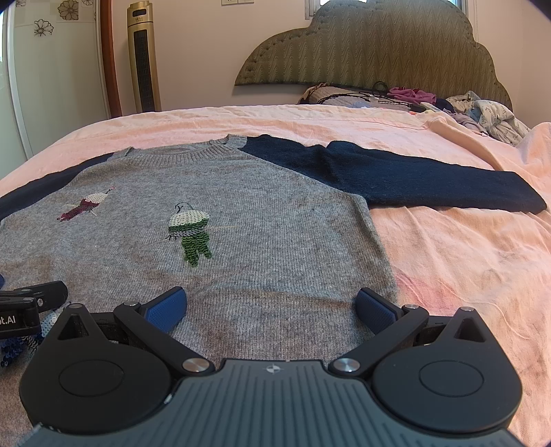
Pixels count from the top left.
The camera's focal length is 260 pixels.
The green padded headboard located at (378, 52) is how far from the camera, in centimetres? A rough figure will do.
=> 108 centimetres
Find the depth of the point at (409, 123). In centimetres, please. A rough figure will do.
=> 49 centimetres
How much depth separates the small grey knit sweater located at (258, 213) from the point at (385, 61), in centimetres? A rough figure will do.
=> 92 centimetres
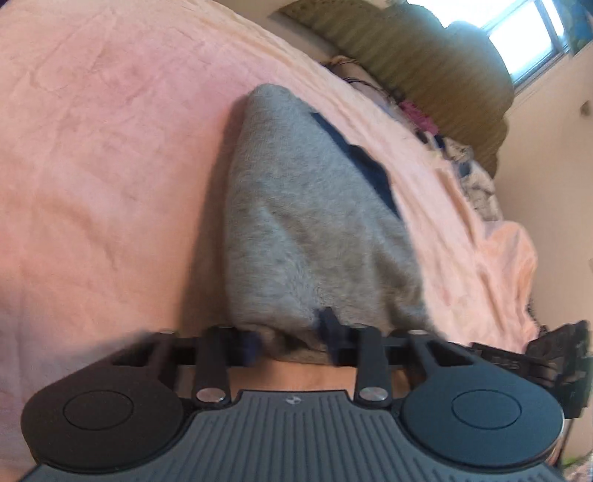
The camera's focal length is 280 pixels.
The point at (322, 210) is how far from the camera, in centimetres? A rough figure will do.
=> 18 centimetres
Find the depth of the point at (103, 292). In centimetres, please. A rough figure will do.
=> 10 centimetres
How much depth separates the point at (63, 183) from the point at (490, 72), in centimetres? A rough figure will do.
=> 102 centimetres
